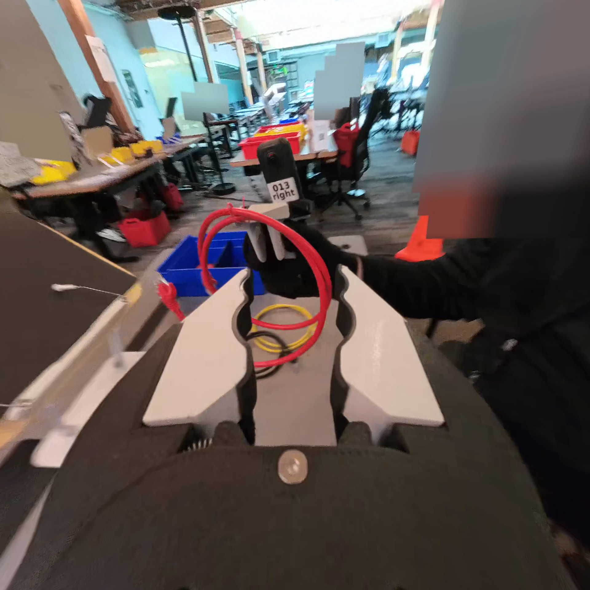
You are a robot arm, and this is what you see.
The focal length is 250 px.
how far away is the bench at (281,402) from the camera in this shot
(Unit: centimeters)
Estimated at 45 cm.
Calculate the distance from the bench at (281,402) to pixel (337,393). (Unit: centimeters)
That's roughly 41 cm.
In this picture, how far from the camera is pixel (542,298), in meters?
It's about 0.30 m away.
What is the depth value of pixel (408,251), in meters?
Roughly 1.83 m from the viewpoint.
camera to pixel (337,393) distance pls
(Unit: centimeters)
That's 7 cm.
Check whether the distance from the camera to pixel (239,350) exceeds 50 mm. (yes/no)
yes
